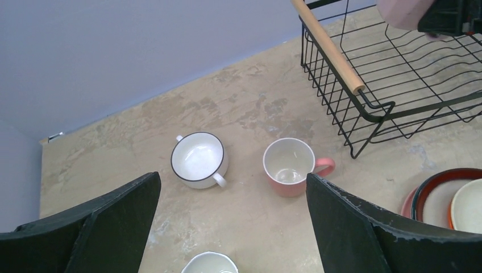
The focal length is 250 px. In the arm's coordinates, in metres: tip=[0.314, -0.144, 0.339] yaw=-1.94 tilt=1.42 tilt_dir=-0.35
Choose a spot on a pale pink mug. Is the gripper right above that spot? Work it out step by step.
Pale pink mug: at (290, 162)
Going straight down, the gripper lands at: (269, 255)
Gap right in the image ≈ 0.050 m
Gap up in the image ≈ 0.156 m
Image right, in the arm's axes = (cos(yaw), sin(yaw)) = (cos(-1.94), sin(-1.94)) = (-0.361, -0.933)
Image up, in the arm's axes = (-sin(yaw), cos(yaw)) = (0.933, -0.361)
Move = gap right × image right + gap up × image up = 0.050 × (-0.361, -0.933) + 0.156 × (0.933, -0.361) = (0.127, -0.103) m
Target = tip + move = (0.314, -0.144) + (0.127, -0.103) = (0.441, -0.247) m
Length of the move = √(0.127² + (-0.103)²) = 0.164 m
Lined up (within 0.02 m)? 0.164 ≥ 0.02, so no
